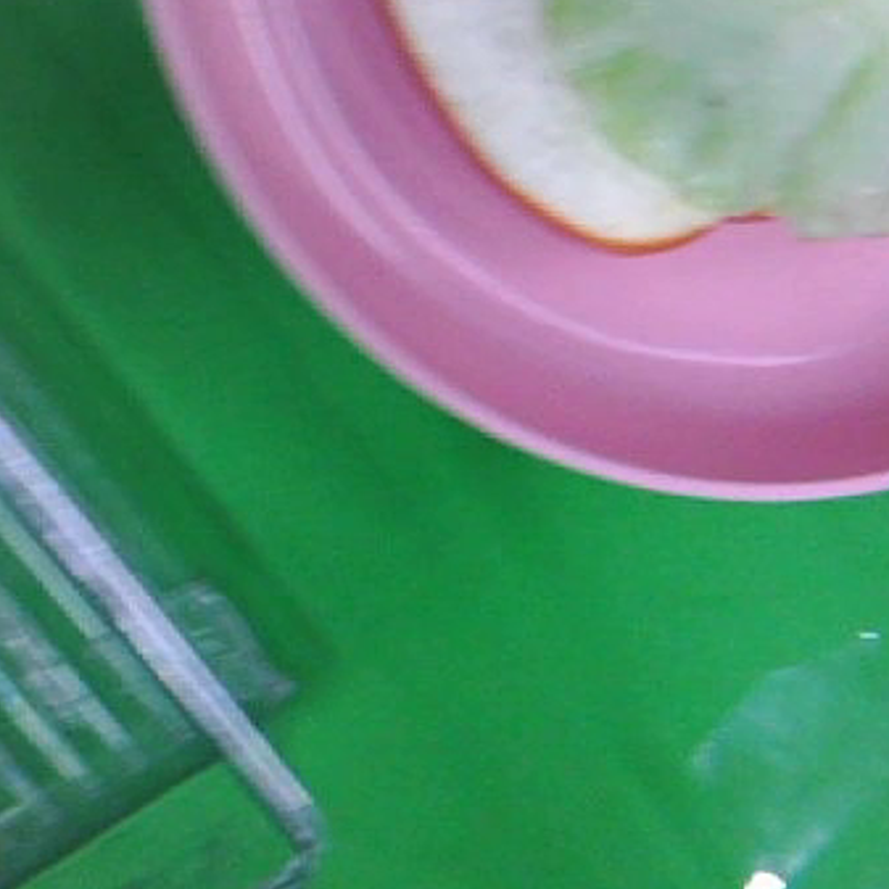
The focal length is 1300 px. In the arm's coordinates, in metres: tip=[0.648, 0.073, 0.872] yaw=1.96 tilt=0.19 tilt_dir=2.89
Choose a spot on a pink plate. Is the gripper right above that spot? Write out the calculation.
Pink plate: at (758, 362)
Where the gripper would land: (393, 342)
Offset right in the picture: about 0.073 m
Offset up in the picture: about -0.010 m
Picture right, in the arm's axes = (cos(yaw), sin(yaw)) = (cos(1.96), sin(1.96)) = (-0.379, 0.925)
Picture up, in the arm's axes = (-sin(yaw), cos(yaw)) = (-0.925, -0.379)
Move = offset right * picture right + offset up * picture up = 0.073 * (-0.379, 0.925) + (-0.010) * (-0.925, -0.379) = (-0.018, 0.071) m
New position = tip + move = (0.648, 0.073) + (-0.018, 0.071) = (0.630, 0.144) m
Length of the move = sqrt((-0.018)^2 + 0.071^2) = 0.073 m
Lined up (within 0.02 m)? 0.073 >= 0.02, so no
